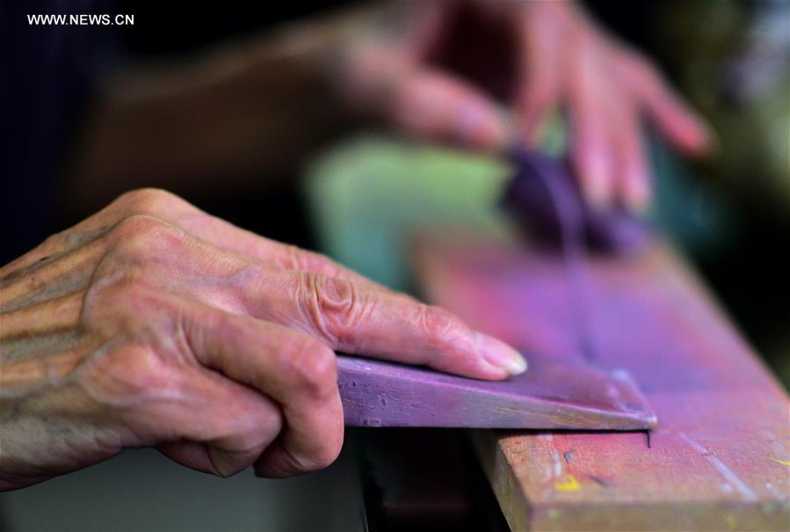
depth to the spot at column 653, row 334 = 0.436 m
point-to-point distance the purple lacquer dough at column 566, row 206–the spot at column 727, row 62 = 0.151 m
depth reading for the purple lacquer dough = 0.489 m
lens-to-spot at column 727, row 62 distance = 0.593 m
